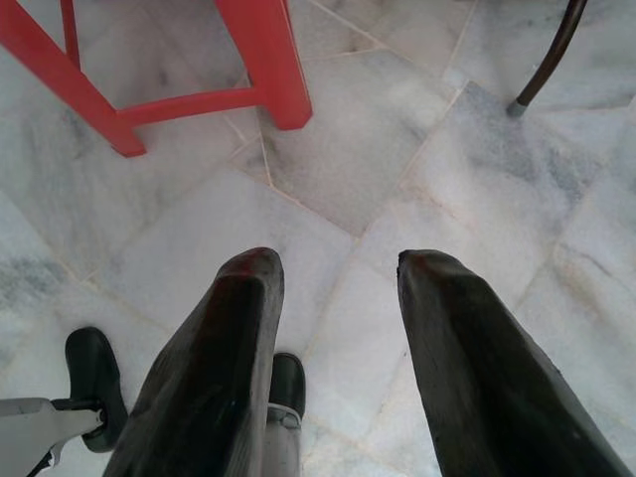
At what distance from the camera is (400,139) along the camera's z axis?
0.670 m

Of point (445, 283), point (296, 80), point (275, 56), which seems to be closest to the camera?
point (445, 283)

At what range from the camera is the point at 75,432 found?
1.787 ft

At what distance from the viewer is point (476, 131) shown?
672 millimetres

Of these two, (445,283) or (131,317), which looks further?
(131,317)

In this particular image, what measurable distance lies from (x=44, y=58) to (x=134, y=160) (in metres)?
0.267

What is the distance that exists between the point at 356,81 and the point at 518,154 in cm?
30.0

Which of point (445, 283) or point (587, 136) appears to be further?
point (587, 136)

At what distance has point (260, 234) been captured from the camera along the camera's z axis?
656 mm

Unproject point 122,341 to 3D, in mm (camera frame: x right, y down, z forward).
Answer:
(-312, 173, 645)

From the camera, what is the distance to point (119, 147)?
2.044ft

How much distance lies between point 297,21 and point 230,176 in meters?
0.294

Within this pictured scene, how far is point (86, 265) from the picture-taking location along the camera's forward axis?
656 mm

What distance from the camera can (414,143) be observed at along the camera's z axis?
0.669 meters

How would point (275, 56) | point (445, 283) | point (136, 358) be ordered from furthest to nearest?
point (136, 358) → point (275, 56) → point (445, 283)

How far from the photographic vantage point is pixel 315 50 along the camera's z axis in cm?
68.1

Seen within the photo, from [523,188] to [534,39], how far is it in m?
0.262

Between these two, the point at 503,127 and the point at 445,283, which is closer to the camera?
the point at 445,283

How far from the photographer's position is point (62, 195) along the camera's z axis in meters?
0.666

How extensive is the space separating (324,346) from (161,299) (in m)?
0.275

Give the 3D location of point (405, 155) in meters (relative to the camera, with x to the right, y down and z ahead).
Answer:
(0.151, -0.132, 0.667)

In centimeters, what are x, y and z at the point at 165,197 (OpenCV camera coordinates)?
(-24.9, -6.2, 66.3)

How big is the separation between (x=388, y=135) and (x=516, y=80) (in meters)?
0.243
